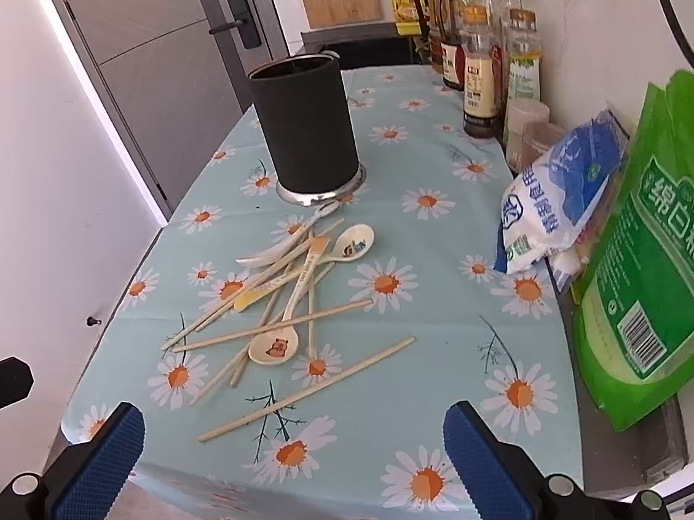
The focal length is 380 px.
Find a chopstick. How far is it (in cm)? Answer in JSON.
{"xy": [372, 360], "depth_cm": 29.5}
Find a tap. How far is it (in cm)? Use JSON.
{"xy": [420, 10], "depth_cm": 84.2}
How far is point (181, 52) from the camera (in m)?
1.251
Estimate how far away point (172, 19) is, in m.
1.129
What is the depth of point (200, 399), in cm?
31.3
